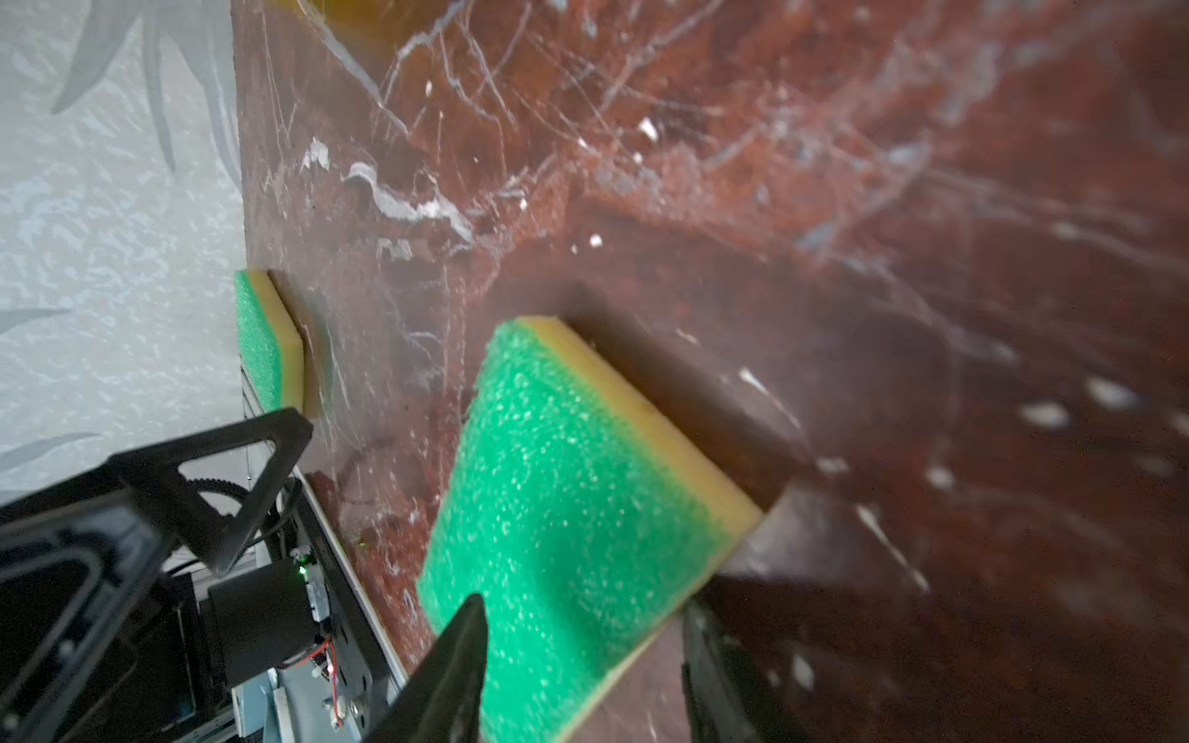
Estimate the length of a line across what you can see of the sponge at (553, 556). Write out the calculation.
Real size ~ 6.7 cm
Edge pixels: (454, 468), (648, 640)
Size in pixels = sqrt((648 - 454)**2 + (640 - 468)**2) = 259 px
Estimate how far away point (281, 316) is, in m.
0.313
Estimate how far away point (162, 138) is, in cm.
38.7
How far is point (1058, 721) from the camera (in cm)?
5.8
